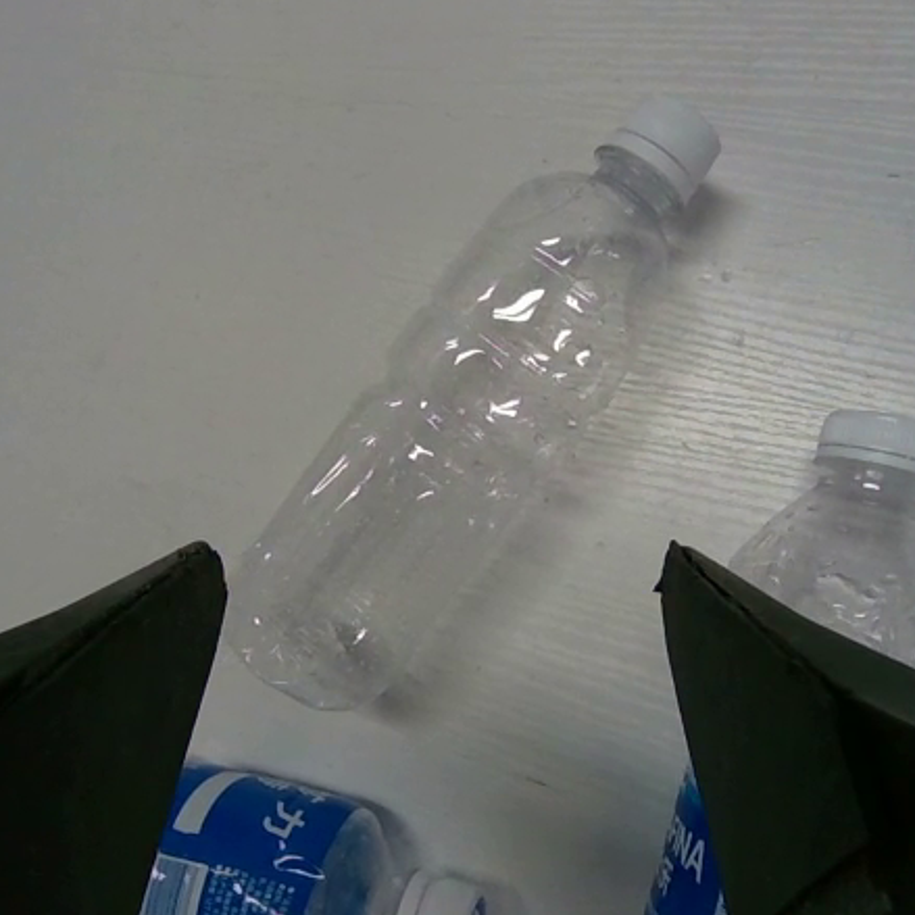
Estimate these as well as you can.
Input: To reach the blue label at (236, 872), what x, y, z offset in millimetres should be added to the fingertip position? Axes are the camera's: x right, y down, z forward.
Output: (-65, 102, 90)
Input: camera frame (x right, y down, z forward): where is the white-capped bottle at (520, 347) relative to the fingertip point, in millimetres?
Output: (20, -55, 97)
